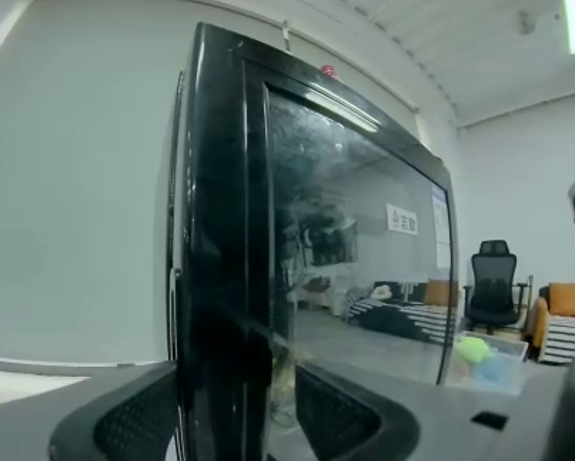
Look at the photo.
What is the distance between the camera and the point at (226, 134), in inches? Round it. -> approximately 4 inches
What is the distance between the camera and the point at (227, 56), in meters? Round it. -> approximately 0.10 meters
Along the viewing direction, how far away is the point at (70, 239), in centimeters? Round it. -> approximately 55 centimeters
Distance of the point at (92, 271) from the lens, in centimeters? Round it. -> approximately 59 centimeters
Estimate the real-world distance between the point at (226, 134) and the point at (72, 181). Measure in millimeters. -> approximately 934 millimeters
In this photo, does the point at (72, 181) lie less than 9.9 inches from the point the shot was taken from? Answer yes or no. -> no
